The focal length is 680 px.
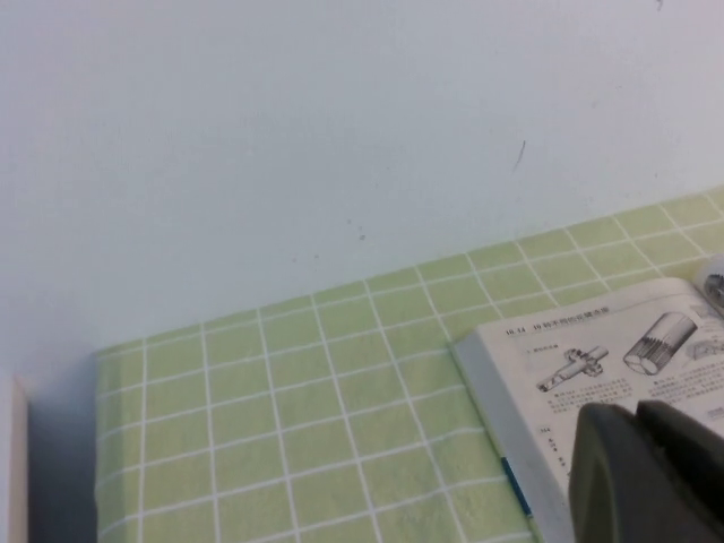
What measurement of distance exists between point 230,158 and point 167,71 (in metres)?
0.077

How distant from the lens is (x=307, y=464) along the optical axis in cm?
46.3

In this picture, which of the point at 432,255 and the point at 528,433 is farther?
the point at 432,255

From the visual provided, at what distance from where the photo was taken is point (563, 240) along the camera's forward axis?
62.2cm

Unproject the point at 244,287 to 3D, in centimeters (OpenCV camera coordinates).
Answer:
(-9.5, 0.6, 57.7)

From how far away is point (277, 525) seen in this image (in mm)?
430

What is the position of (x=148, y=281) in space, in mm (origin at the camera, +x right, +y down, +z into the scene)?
(-166, 0, 546)

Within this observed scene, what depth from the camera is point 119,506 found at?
17.85 inches

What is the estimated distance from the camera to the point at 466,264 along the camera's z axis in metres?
0.610

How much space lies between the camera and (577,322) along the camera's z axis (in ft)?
1.703

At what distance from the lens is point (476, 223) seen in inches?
23.75

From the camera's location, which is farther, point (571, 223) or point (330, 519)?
point (571, 223)

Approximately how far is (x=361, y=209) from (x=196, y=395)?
7.73 inches

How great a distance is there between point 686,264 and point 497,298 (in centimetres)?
16.3

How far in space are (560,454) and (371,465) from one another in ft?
0.398

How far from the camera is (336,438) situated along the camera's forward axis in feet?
1.563

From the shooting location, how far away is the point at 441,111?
1.712ft

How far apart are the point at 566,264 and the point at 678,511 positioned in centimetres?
54.0

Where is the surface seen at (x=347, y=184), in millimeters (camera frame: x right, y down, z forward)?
(-8, -76, 540)

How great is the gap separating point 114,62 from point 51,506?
45.2 centimetres

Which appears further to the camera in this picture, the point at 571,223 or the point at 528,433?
the point at 571,223
